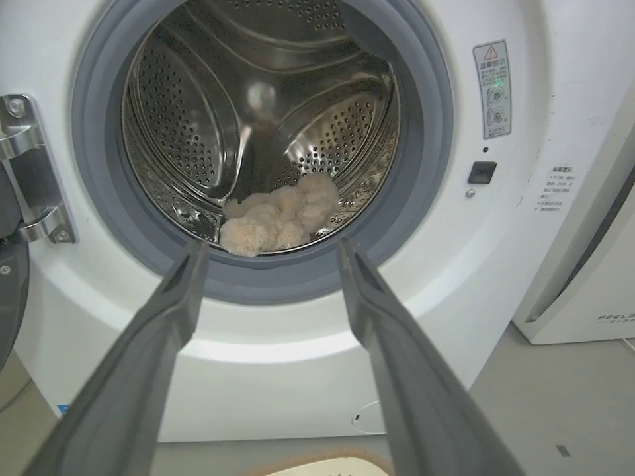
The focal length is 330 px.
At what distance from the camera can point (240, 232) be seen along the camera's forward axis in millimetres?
420

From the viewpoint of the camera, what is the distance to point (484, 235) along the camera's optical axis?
36.4cm

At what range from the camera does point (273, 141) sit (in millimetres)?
638

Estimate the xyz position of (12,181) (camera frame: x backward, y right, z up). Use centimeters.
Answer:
(-24.7, -26.6, 4.9)

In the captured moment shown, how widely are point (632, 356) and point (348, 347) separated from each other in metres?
0.79

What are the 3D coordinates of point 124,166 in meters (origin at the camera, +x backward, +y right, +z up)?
(-0.326, -0.209, 0.077)

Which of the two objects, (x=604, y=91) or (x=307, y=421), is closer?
(x=604, y=91)

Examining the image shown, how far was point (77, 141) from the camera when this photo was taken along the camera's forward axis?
253 millimetres

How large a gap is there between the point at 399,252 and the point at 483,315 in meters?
0.14

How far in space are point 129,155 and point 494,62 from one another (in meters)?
0.37

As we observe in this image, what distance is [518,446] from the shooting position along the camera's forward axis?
0.59m

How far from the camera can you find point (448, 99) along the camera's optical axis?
285 mm

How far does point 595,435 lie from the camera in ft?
2.06

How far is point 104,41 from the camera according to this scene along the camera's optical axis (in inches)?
8.61

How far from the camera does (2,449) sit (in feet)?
1.53

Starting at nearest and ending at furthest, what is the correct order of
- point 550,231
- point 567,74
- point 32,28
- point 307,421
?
1. point 32,28
2. point 567,74
3. point 550,231
4. point 307,421

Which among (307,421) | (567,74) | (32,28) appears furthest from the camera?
(307,421)

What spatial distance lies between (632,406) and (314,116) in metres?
0.86

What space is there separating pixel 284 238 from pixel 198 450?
380 mm

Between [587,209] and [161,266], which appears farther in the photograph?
[587,209]

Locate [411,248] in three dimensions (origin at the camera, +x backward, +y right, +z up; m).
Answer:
(-0.373, 0.102, -0.012)

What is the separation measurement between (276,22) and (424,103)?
0.36m

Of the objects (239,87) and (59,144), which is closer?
(59,144)
